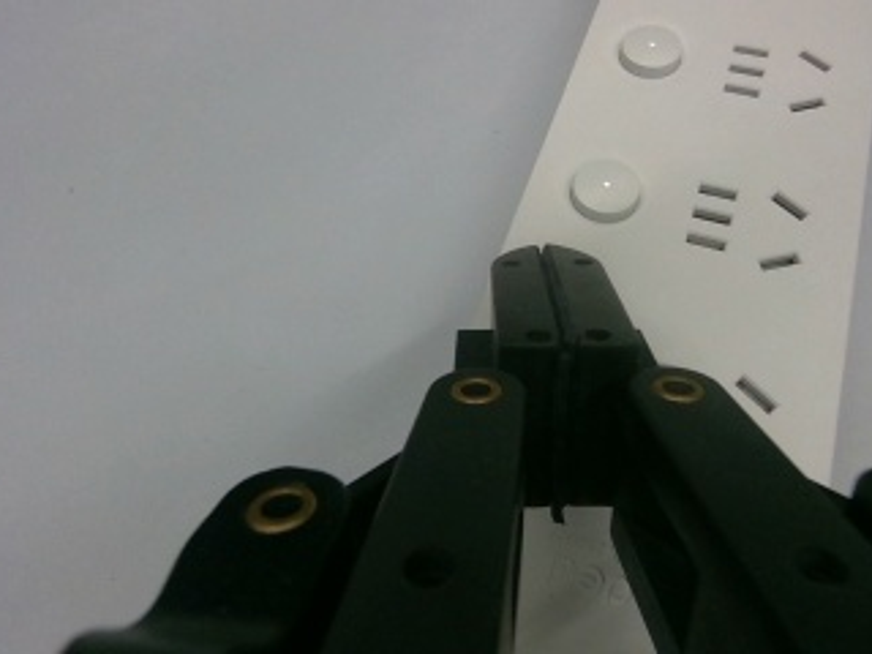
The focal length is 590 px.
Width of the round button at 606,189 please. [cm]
1.6
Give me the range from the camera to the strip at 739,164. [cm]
13.1
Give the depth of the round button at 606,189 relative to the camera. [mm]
130
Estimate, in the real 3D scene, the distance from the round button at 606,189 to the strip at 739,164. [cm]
3.0
